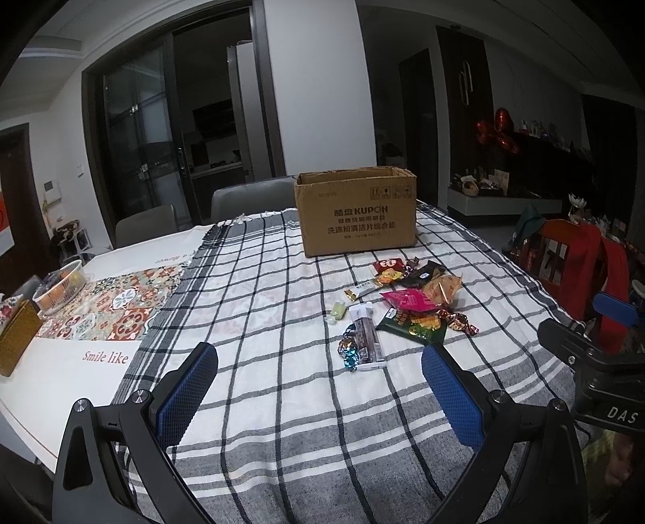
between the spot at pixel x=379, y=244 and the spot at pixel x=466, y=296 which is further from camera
The spot at pixel x=379, y=244.
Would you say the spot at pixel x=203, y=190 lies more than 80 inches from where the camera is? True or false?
True.
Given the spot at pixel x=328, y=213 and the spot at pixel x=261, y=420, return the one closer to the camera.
The spot at pixel x=261, y=420.
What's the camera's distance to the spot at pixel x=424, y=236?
21 inches.
